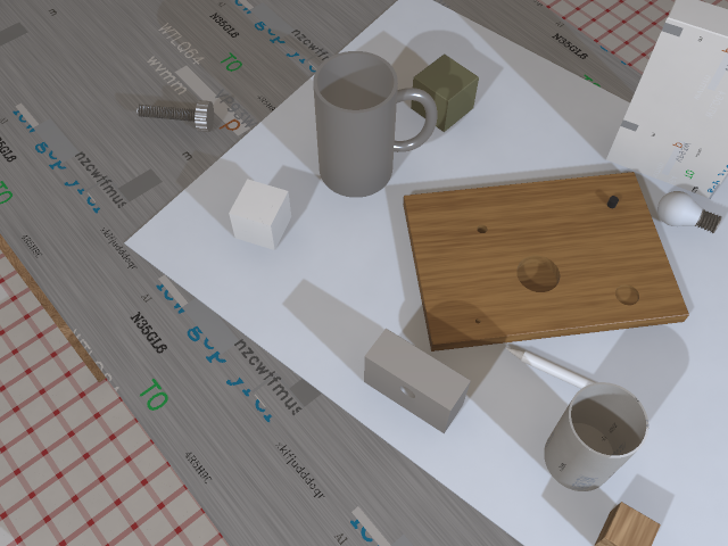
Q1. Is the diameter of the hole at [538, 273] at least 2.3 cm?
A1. yes

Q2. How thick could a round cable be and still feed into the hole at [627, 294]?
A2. about 2.0 cm

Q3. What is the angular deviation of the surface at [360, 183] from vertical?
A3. about 0°

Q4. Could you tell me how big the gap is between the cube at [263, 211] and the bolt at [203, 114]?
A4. about 9.1 cm

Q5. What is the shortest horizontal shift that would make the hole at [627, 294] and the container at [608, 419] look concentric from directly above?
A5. about 14.3 cm

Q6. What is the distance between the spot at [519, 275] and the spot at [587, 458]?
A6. about 19.2 cm

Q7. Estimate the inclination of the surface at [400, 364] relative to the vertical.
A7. about 90°

